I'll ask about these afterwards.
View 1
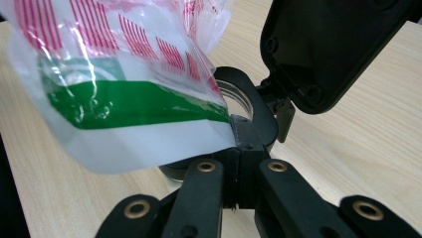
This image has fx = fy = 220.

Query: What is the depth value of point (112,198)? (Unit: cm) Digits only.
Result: 17.8
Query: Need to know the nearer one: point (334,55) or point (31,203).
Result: point (334,55)
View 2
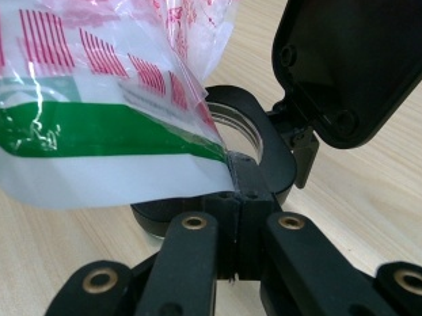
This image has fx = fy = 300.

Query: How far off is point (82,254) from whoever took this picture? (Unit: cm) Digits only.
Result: 18.3
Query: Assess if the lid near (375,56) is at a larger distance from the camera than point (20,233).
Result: no
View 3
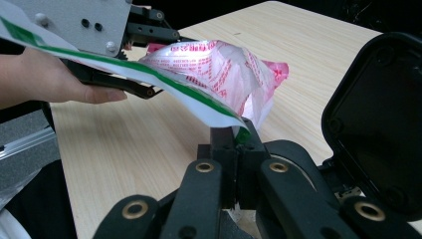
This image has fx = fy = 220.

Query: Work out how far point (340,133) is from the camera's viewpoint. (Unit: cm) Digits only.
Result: 13.7
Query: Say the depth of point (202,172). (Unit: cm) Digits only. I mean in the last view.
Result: 6.9
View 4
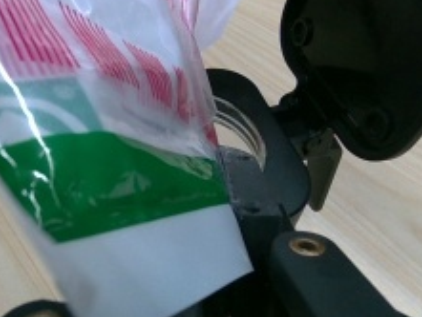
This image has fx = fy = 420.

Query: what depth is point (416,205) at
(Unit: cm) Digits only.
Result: 23.7
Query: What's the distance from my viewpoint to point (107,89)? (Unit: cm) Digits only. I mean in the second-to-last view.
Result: 20.0
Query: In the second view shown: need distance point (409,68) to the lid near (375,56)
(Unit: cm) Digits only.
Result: 1.3
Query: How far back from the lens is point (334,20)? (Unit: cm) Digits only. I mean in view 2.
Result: 11.6
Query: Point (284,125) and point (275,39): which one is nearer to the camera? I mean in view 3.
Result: point (284,125)
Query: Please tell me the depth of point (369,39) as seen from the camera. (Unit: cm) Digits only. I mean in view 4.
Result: 12.5
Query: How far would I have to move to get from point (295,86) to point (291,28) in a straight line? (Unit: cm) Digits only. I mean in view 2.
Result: 2.8
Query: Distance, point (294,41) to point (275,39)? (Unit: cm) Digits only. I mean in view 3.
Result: 3.9
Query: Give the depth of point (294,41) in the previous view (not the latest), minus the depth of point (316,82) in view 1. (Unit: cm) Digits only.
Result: 32.1
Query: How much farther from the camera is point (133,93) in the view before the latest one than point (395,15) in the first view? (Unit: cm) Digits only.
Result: 13.6
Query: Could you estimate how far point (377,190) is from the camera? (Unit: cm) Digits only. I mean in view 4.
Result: 24.1
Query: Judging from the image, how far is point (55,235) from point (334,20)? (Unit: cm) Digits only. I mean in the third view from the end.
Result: 19.8
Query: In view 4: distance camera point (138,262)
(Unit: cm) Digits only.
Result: 6.1
